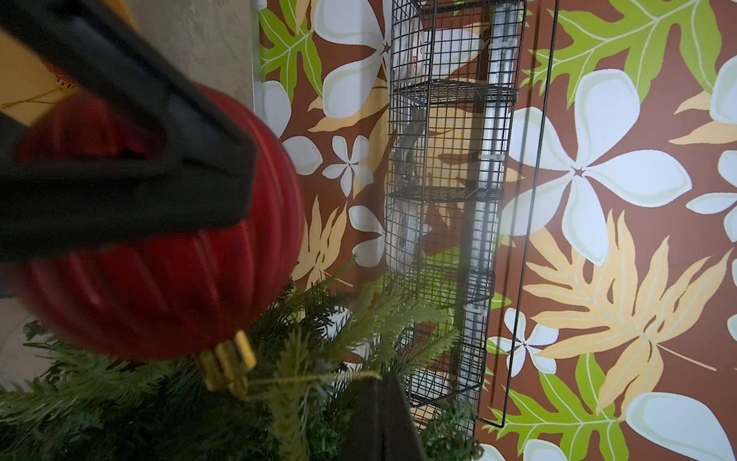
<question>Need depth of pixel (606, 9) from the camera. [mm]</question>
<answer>347 mm</answer>
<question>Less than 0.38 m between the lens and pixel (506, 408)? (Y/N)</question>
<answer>N</answer>
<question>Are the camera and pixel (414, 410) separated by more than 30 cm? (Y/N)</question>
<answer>Y</answer>
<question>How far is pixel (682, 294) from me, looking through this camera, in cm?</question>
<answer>37.8 cm</answer>
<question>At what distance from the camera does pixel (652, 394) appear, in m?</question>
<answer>0.417 m</answer>
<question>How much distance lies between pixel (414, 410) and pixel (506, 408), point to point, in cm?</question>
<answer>15.7 cm</answer>
